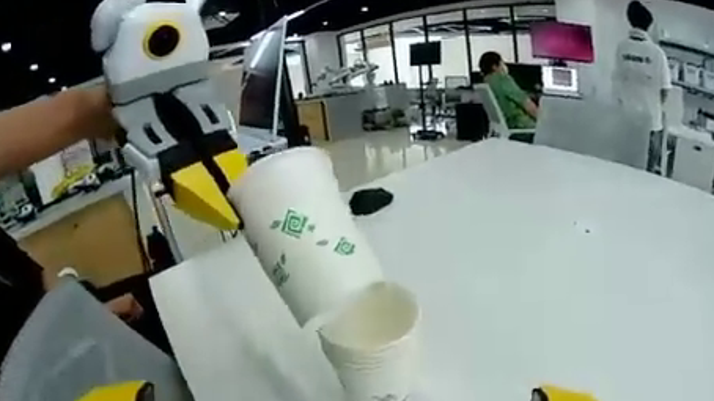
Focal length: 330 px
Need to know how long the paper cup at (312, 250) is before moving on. 85 mm.
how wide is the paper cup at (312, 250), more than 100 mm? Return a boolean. false
